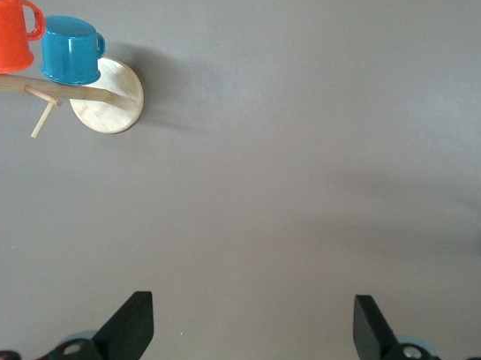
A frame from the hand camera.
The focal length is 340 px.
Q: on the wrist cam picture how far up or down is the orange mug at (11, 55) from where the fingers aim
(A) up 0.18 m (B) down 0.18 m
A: A
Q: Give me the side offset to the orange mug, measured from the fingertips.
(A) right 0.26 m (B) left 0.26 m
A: B
